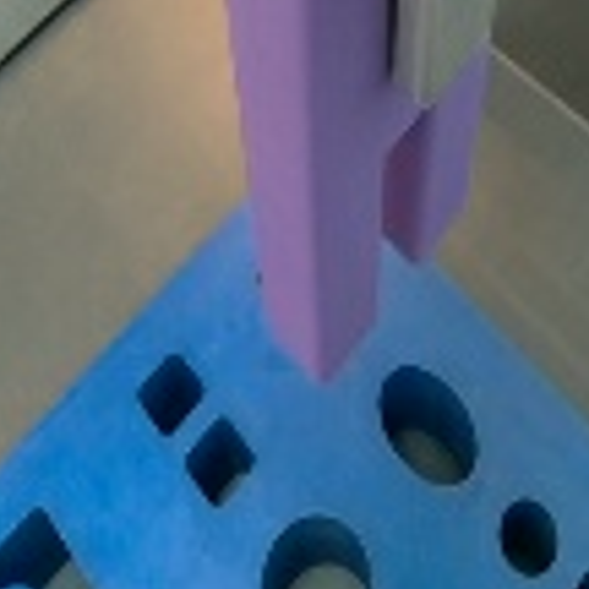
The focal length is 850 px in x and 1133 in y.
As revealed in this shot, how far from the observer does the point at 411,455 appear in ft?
1.291

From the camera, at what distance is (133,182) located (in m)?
0.473

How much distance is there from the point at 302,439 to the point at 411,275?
0.239ft

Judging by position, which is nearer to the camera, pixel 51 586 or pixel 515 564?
pixel 515 564

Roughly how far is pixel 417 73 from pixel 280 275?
54mm

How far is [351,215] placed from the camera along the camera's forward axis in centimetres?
16.4

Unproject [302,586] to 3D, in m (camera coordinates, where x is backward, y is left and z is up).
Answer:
(-0.377, -0.004, -0.093)

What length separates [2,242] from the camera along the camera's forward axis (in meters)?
0.468

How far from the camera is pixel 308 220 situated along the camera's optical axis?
0.517 feet

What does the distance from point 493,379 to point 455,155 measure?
181mm

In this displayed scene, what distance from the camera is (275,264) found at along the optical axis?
180mm

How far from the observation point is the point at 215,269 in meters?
0.389

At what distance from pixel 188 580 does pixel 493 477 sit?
0.401 ft

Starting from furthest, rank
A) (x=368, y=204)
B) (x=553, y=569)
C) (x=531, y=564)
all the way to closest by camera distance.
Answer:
(x=531, y=564)
(x=553, y=569)
(x=368, y=204)

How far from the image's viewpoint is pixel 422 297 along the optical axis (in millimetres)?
373

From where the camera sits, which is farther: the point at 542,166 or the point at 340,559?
the point at 542,166

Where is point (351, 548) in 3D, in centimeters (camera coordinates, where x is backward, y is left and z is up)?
(-35.2, -2.4, -7.6)

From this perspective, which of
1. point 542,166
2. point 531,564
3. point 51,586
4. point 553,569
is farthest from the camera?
point 542,166

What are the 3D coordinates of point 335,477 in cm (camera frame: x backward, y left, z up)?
(-34.7, -1.7, -5.4)

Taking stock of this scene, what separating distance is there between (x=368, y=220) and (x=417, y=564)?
0.610ft

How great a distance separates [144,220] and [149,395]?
10.7 centimetres

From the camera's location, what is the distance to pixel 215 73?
49.7 centimetres

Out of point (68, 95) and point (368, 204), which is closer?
point (368, 204)
